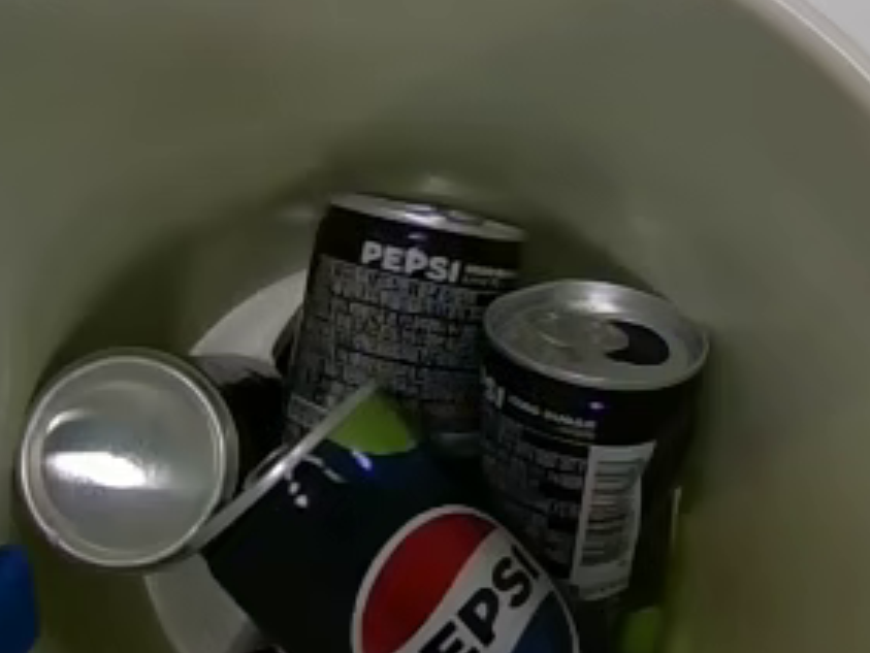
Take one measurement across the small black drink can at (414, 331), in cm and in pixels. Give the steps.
True span ≈ 4.4 cm
Edges: (304, 310), (480, 345)
Apparent span = √((480 − 304)² + (345 − 310)²) = 179 px
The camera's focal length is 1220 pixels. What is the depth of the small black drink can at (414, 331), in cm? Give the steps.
Depth = focal length × true span / apparent span = 1220 × 4.4 / 179 = 30.0 cm
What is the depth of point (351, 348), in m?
0.29
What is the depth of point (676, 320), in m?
0.30
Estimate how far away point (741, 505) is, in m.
0.29
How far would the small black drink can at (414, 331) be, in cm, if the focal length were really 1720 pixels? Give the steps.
Depth = focal length × true span / apparent span = 1720 × 4.4 / 179 = 42.3 cm
